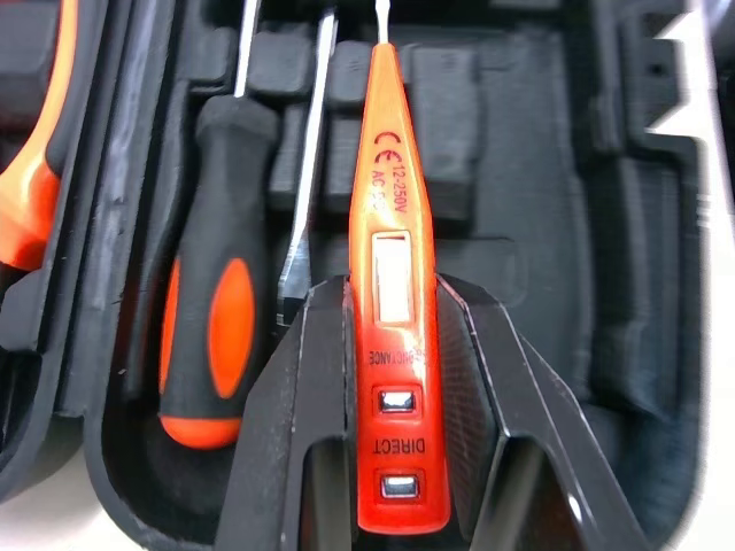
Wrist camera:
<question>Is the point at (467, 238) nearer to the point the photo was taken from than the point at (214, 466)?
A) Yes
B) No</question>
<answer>B) No</answer>
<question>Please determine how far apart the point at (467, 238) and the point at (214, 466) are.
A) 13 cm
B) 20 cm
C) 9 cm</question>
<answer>C) 9 cm</answer>
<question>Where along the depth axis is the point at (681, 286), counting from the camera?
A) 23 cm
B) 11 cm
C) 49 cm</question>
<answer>B) 11 cm</answer>
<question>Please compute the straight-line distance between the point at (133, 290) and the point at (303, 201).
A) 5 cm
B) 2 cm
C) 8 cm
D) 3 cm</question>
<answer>A) 5 cm</answer>
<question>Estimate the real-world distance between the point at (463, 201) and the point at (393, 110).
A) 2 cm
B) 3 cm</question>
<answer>B) 3 cm</answer>
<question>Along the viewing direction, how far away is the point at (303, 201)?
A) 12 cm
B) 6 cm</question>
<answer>A) 12 cm</answer>
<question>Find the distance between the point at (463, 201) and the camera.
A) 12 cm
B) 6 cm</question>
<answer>A) 12 cm</answer>
